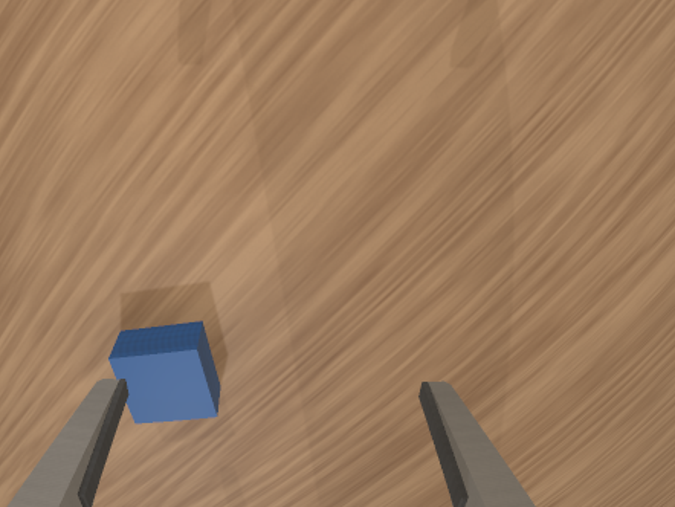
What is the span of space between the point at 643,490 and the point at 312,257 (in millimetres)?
278

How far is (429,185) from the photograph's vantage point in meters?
0.159

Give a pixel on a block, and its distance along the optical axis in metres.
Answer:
(167, 373), 0.157 metres

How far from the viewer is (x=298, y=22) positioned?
0.133 m

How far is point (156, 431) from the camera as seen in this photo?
0.620 ft

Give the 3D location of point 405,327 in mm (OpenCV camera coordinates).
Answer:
(25, 27, 181)

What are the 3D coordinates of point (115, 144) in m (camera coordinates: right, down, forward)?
(-0.066, -0.033, 0.140)

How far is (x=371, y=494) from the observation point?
0.722 ft

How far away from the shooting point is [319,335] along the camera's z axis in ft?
0.582

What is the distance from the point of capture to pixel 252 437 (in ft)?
0.641

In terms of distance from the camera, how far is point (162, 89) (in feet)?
0.444

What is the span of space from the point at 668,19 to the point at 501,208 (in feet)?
0.318

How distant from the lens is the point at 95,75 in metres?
0.130
